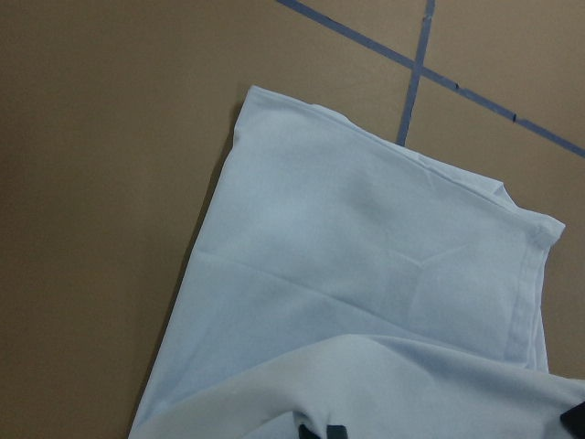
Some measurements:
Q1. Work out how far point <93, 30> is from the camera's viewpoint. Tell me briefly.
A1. Looks like 32.5 centimetres.

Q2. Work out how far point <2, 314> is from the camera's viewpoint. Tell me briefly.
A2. Looks like 28.0 centimetres.

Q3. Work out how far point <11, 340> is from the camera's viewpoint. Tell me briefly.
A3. Looks like 27.9 centimetres.

